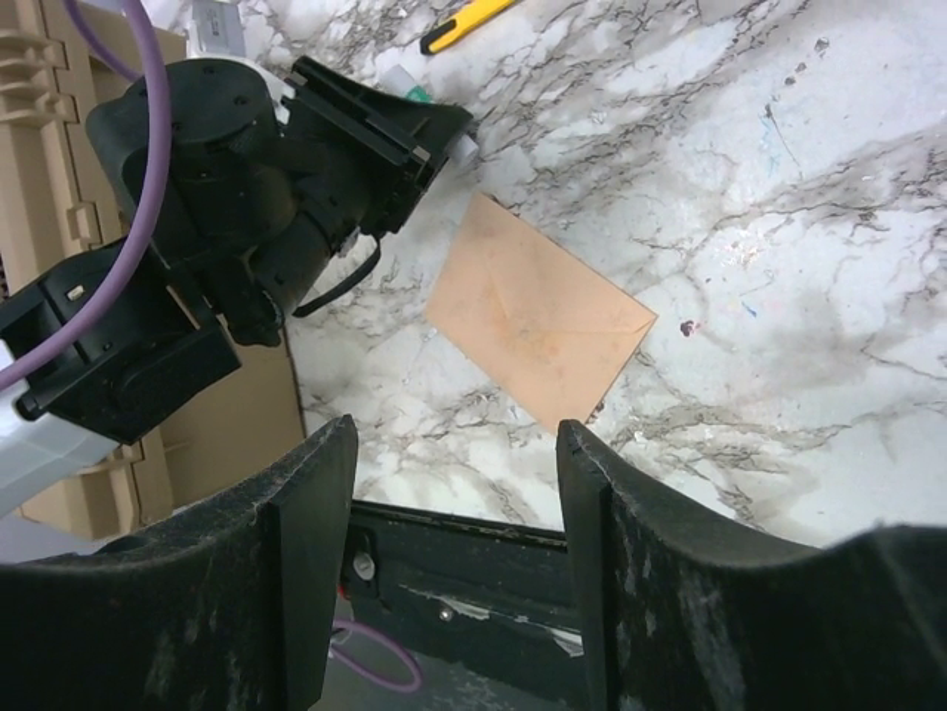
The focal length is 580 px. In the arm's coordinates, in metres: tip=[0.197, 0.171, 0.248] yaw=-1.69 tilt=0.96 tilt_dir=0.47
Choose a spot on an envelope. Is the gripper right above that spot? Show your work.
Envelope: at (548, 326)
Going straight down, the gripper lands at: (727, 350)
Error right in the image: about -0.118 m
Error up in the image: about 0.010 m
Image right, in the arm's axes = (cos(yaw), sin(yaw)) = (cos(-1.69), sin(-1.69)) = (-0.119, -0.993)
Image up, in the arm's axes = (-sin(yaw), cos(yaw)) = (0.993, -0.119)
Move = error right * image right + error up * image up = -0.118 * (-0.119, -0.993) + 0.010 * (0.993, -0.119) = (0.024, 0.116) m
New position = tip + move = (0.197, 0.171) + (0.024, 0.116) = (0.221, 0.287) m
Distance to move = sqrt(0.024^2 + 0.116^2) = 0.118 m
Lined up (within 0.02 m)? 0.118 >= 0.02, so no
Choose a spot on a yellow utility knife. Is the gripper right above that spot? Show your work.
Yellow utility knife: at (462, 22)
Going straight down, the gripper lands at: (727, 350)
Error right in the image: about -0.178 m
Error up in the image: about 0.221 m
Image right, in the arm's axes = (cos(yaw), sin(yaw)) = (cos(-1.69), sin(-1.69)) = (-0.119, -0.993)
Image up, in the arm's axes = (-sin(yaw), cos(yaw)) = (0.993, -0.119)
Move = error right * image right + error up * image up = -0.178 * (-0.119, -0.993) + 0.221 * (0.993, -0.119) = (0.241, 0.150) m
New position = tip + move = (0.197, 0.171) + (0.241, 0.150) = (0.438, 0.321) m
Distance to move = sqrt(0.241^2 + 0.150^2) = 0.284 m
Lined up (within 0.02 m)? 0.284 >= 0.02, so no
